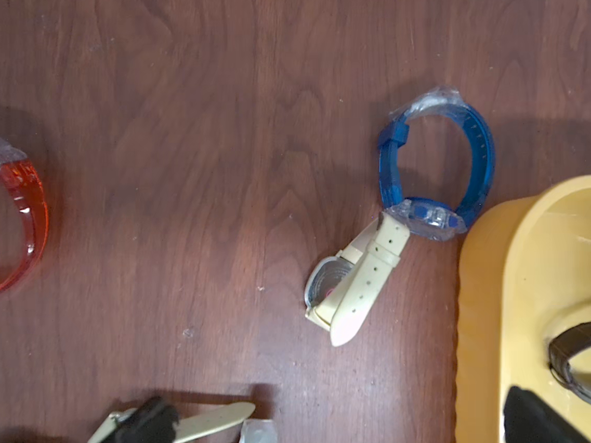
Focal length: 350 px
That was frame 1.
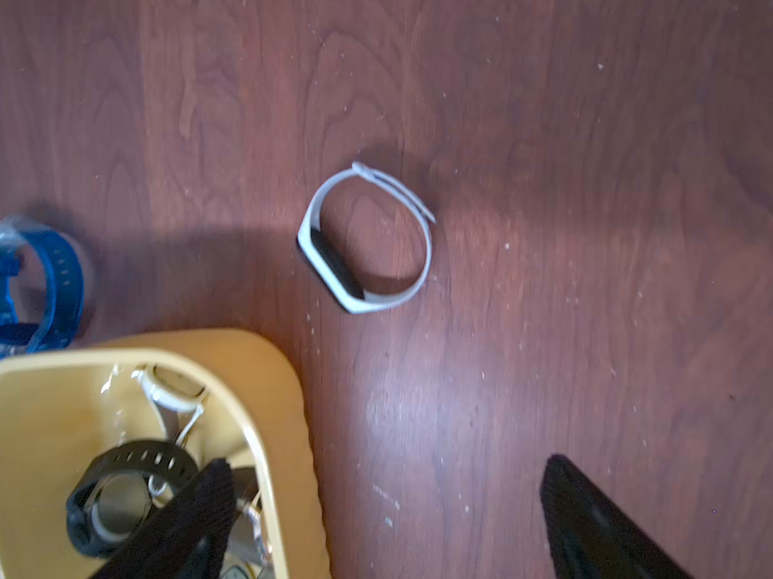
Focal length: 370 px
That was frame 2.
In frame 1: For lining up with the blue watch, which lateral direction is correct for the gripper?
right
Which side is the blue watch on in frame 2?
left
